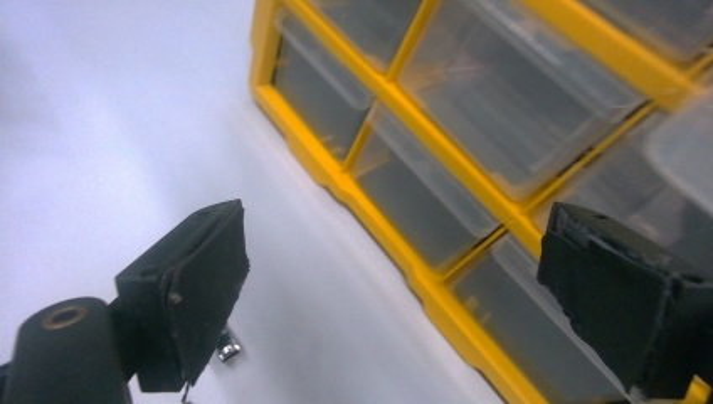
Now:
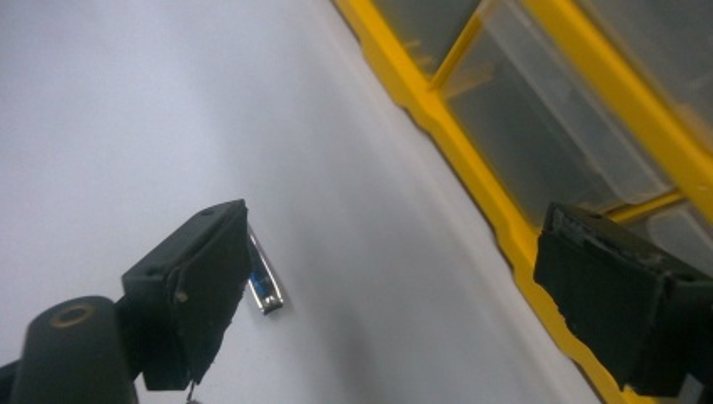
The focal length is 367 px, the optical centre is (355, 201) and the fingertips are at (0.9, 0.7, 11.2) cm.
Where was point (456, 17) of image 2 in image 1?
[354, 122]
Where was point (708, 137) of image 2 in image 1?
[509, 191]
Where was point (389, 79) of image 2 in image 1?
[310, 165]
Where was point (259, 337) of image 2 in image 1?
[220, 384]
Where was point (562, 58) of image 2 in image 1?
[424, 148]
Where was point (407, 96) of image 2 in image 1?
[326, 177]
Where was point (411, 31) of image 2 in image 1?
[324, 129]
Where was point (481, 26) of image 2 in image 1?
[371, 129]
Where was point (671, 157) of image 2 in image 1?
[494, 204]
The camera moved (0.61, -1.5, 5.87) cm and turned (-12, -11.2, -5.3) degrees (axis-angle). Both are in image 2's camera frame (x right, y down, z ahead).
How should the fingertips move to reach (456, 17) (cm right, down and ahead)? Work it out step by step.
Same point in image 1: (354, 122)
Lens distortion: small, but the shift is too small to rely on once the turn is undone
Estimated depth ≈ 20.0 cm
Right of the camera = (x − centre x) × depth / focal length = (456 − 355) × 20.0 / 367 = 5.5 cm
Down from the camera = (y − centre y) × depth / focal length = (17 − 201) × 20.0 / 367 = -10.0 cm
From the fingertips = (right, down, depth) − fingertips = (5.5, -10.0, 20.0) − (0.9, 0.7, 11.2) = (4.6, -10.7, 8.8) cm
Is that point where the fingertips would close? no
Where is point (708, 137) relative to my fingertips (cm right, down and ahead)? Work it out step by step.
Same point in image 1: (509, 191)
Lens distortion: small
With the camera's turn undone = (509, 191) rotated by (12, 11.2, 5.3) degrees = (612, 127)
Parallax in x = 612 − 708 = -96 px
Pixels from centre = 612 − 355 = 257 px
Depth = (focal length × move right − pixels from centre × move ahead) / parallax = (367 × 0.61 − 257 × 5.87) / (-96) = (223.87 − 1508.59) / (-96) = -1284.72 / (-96) = 13.4 cm
Right of the camera = (x − centre x) × depth / focal length = (708 − 355) × 13.4 / 367 = 12.9 cm
Down from the camera = (y − centre y) × depth / focal length = (137 − 201) × 13.4 / 367 = -2.3 cm
From the fingertips = (right, down, depth) − fingertips = (12.9, -2.3, 13.4) − (0.9, 0.7, 11.2) = (12.0, -3.0, 2.2) cm
Is that point where the fingertips would close? no
